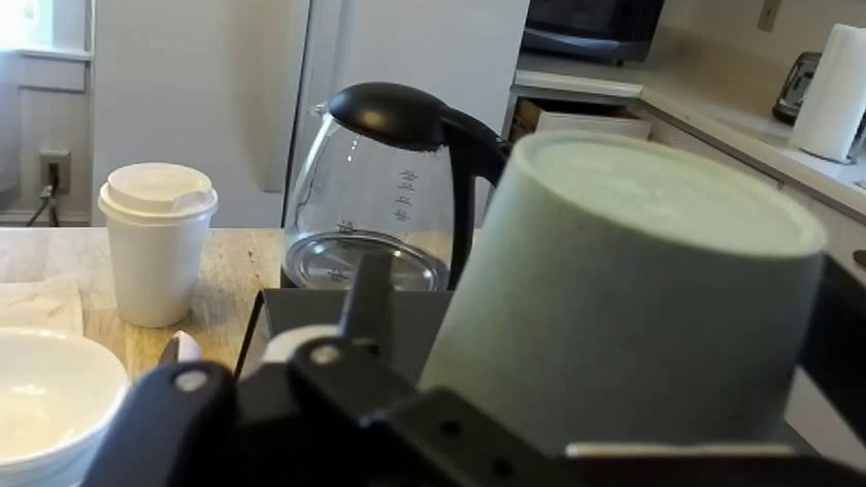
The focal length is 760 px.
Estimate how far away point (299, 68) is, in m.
1.60
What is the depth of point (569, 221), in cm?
12.0
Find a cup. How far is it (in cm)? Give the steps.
Pixel: (155, 194)
Endpoints: (127, 321), (166, 164)
Size in pixels = sqrt((166 - 127)^2 + (321 - 164)^2) = 162 px
True size: about 13.4 cm
Depth = focal length * true size / size in pixels = 760 * 13.4 / 162 = 62.9 cm
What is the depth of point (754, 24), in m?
2.56
